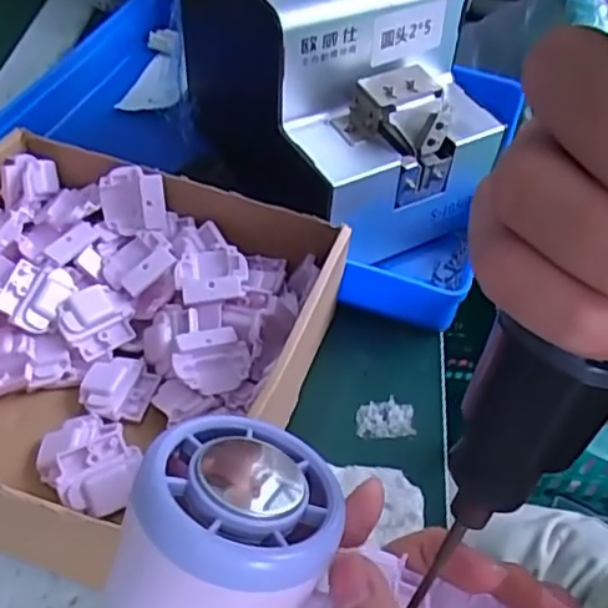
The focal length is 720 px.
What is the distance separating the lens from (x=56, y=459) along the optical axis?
33.5 centimetres

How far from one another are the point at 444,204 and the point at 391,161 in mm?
63

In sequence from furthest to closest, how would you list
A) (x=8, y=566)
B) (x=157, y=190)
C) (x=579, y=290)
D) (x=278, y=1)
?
(x=157, y=190)
(x=278, y=1)
(x=8, y=566)
(x=579, y=290)

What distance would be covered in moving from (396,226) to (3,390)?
236 millimetres

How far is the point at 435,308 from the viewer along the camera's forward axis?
0.404 meters

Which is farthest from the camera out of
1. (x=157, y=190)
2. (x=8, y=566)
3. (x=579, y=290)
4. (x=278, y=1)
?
(x=157, y=190)

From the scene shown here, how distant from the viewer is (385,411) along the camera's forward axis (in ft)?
1.273

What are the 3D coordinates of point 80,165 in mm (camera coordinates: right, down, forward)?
(-129, -80, 425)

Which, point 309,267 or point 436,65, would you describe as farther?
point 436,65

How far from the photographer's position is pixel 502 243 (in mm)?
142

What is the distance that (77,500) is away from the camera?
32.7 centimetres

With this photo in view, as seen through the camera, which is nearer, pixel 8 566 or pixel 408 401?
pixel 8 566

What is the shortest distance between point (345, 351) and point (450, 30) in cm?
20.4

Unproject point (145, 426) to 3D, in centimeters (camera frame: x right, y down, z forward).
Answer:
(-7.9, 6.2, 36.6)

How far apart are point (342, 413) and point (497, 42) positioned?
42.1 centimetres

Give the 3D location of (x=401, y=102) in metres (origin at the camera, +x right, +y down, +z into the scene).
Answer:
(0.055, -0.112, 0.395)

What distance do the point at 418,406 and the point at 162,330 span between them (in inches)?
5.69

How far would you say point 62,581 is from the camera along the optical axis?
1.043 ft

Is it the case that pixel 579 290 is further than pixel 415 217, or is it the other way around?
pixel 415 217

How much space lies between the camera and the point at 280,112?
0.404 meters

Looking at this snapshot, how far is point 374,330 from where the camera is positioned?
0.432m

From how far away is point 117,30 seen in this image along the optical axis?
0.578 meters

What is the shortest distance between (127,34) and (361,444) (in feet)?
1.300
